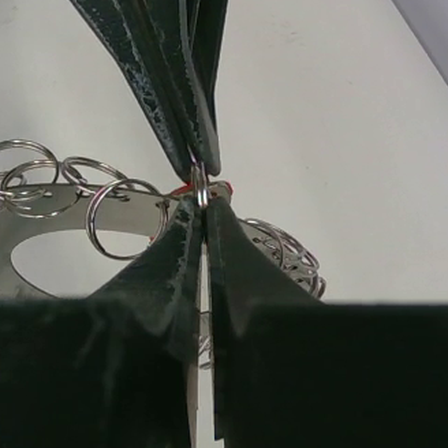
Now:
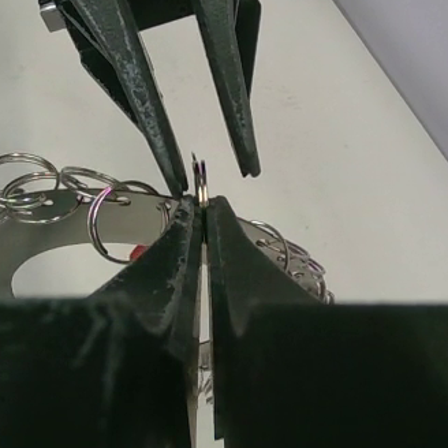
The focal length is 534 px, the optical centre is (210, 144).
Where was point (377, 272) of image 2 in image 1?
[377, 211]
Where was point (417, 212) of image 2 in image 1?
[420, 150]
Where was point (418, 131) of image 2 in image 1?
[426, 66]
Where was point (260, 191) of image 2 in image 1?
[261, 133]
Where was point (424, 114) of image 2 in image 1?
[432, 47]
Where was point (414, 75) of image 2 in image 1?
[424, 6]
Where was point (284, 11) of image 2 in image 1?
out of view
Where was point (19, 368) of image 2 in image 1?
on the gripper
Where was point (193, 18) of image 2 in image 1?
out of view
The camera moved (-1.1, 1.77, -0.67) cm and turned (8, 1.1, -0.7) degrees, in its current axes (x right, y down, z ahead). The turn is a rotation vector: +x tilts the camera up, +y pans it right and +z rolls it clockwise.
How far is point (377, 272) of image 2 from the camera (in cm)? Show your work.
In image 1: (377, 211)
Lens distortion: small
Without the rotation = (377, 211) rotated by (-8, -1.1, 0.7) degrees = (369, 290)
Shift in y = 290 − 272 = 18 px
Pixels from centre = 290 − 144 = 146 px
Depth = (focal length × move down − pixels from centre × move ahead) ÷ shift = (534 × 1.77 − 146 × (-0.67)) ÷ 18 = (945.18 − (-97.82)) ÷ 18 = 1043 ÷ 18 = 57.9 cm
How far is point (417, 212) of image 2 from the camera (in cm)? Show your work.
In image 1: (420, 150)
Lens distortion: small
Without the rotation = (420, 150) rotated by (-8, -1.1, 0.7) degrees = (410, 227)
Shift in y = 227 − 212 = 15 px
Pixels from centre = 227 − 144 = 83 px
Depth = (focal length × move down − pixels from centre × move ahead) ÷ shift = (534 × 1.77 − 83 × (-0.67)) ÷ 15 = (945.18 − (-55.61)) ÷ 15 = 1000.79 ÷ 15 = 66.7 cm
